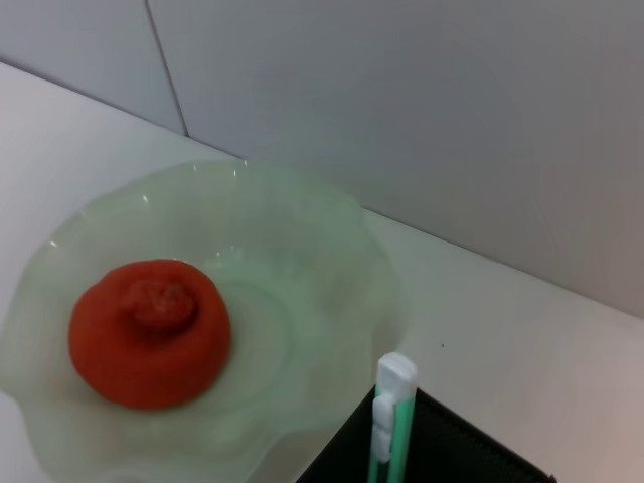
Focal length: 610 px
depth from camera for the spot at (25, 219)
18.1 in
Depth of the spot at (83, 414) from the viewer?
13.8 in
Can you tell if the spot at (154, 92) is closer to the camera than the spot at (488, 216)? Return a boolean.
False
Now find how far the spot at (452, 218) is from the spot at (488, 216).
1.1 in
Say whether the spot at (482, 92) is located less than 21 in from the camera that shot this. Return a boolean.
True
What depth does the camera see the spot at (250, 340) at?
14.8 in
